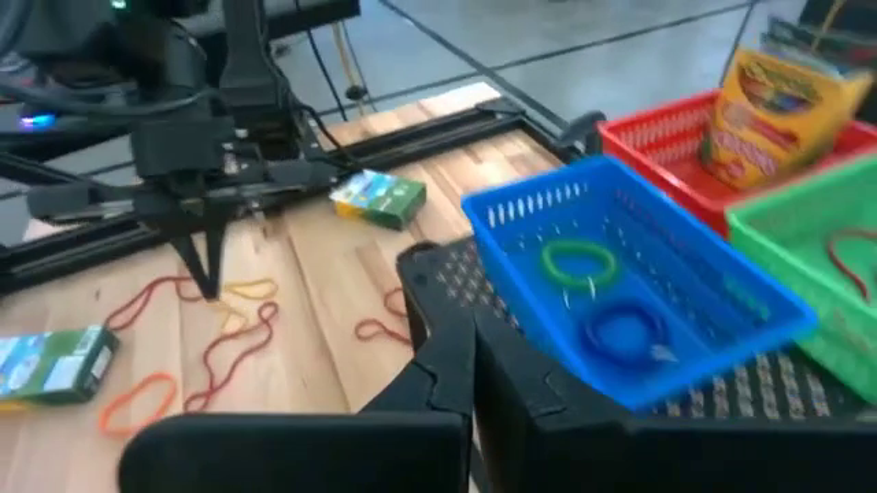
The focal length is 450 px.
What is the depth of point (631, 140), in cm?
33.9
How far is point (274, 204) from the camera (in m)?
0.595
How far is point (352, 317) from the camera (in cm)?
46.0
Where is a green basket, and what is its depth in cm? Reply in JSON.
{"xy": [784, 223], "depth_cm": 26.9}
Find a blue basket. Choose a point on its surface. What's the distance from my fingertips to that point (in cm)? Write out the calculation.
Where the fingertips would meet: at (478, 324), depth ~ 10.9 cm
Blue basket: at (729, 312), depth ~ 23.0 cm
Ahead = object depth - fingertip depth = 23.0 - 10.9 = 12.1 cm
Right of the fingertips ~ 14.4 cm
Down from the fingertips ~ 1.5 cm
Total distance = sqrt(ahead**2 + right**2 + down**2) = sqrt(12.1**2 + 14.4**2 + 1.5**2) = 18.9 cm
